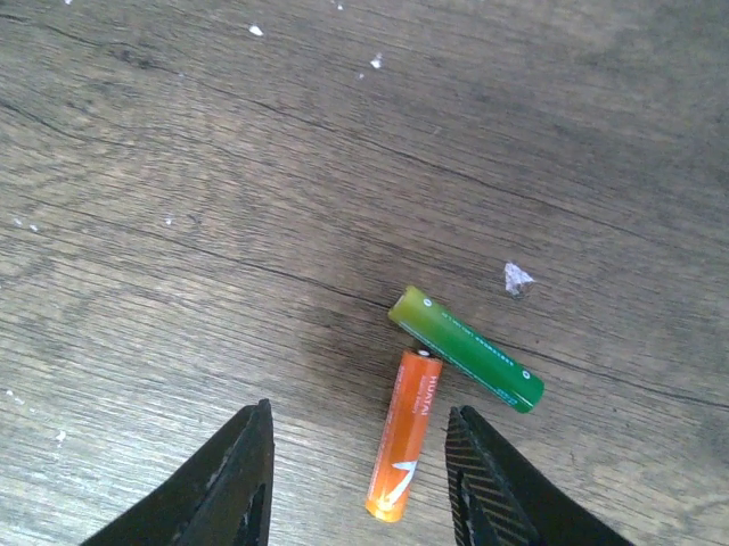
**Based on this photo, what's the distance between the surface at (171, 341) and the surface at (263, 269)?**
Estimated: 3.2 centimeters.

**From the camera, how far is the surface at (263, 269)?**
The surface at (263, 269) sits about 11.9 centimeters away.

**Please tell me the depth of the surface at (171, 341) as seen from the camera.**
Close to 11.9 centimeters.

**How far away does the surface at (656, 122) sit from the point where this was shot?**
Approximately 11.7 centimeters.

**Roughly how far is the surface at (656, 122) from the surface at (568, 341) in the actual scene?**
About 6.3 centimeters.

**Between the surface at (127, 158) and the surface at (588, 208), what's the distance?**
approx 12.4 centimeters

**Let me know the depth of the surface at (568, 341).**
Around 11.9 centimeters.

